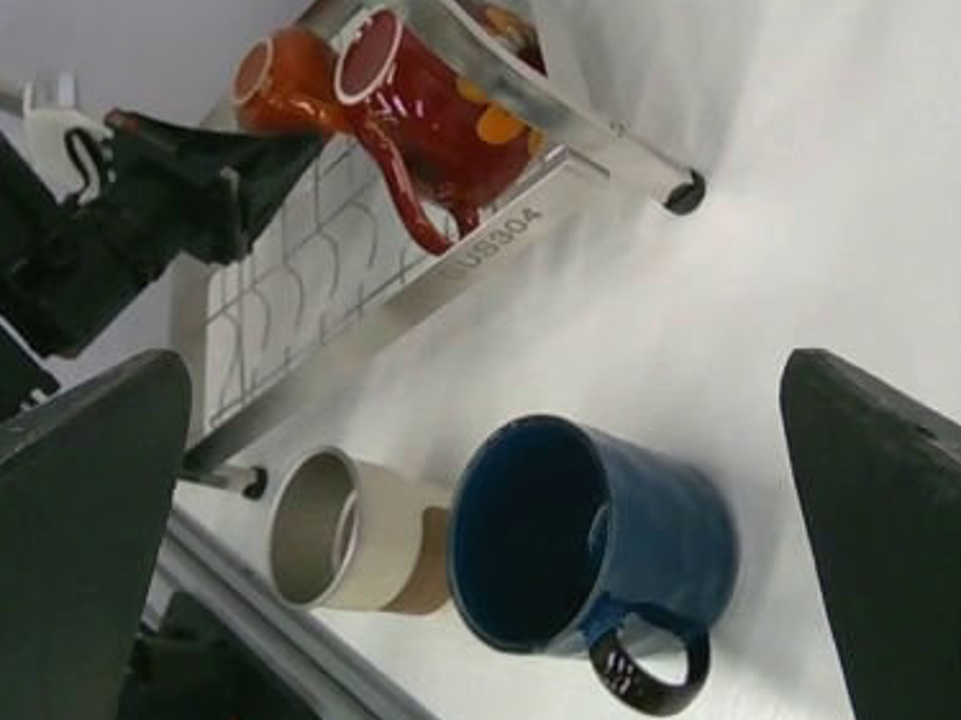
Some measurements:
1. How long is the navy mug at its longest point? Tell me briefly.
My estimate is 11.4 centimeters.
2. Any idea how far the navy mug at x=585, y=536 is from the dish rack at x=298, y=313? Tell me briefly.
About 32.7 centimeters.
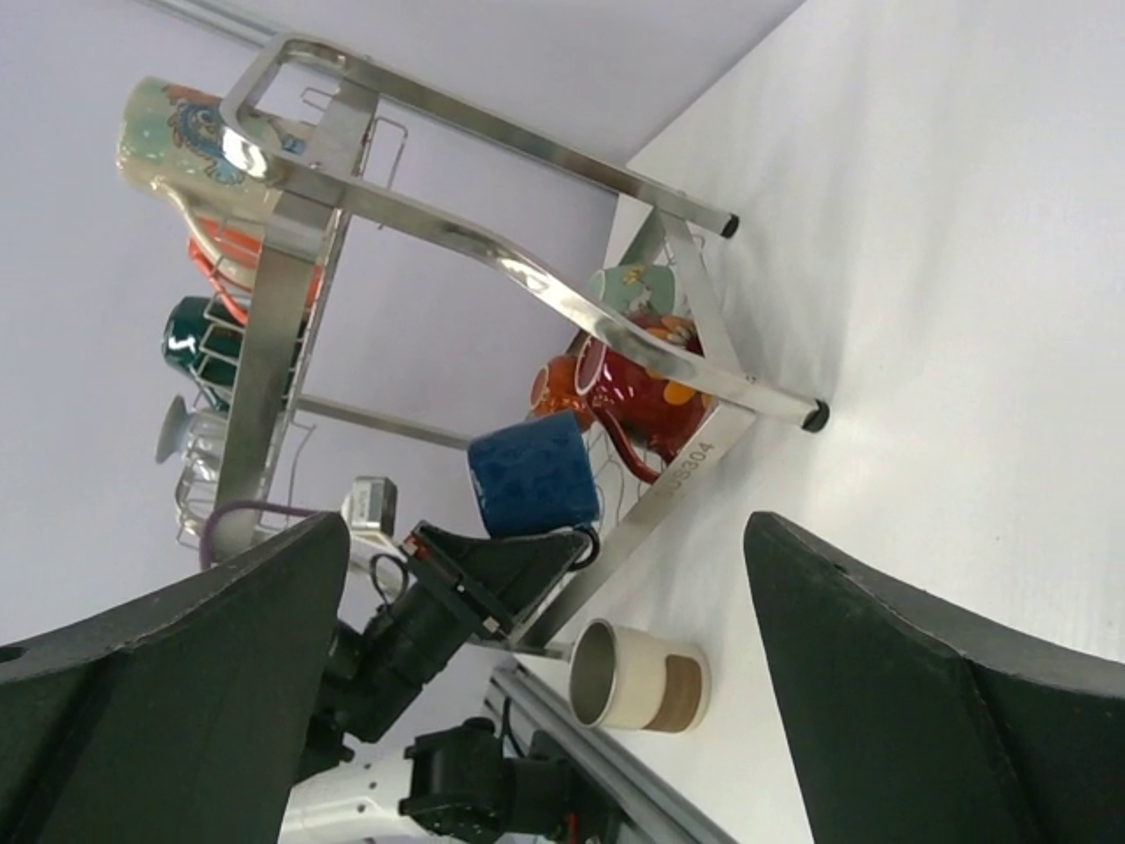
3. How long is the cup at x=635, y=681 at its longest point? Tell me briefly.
My estimate is 10.6 centimeters.
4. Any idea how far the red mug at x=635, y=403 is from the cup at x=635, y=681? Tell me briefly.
About 19.8 centimeters.
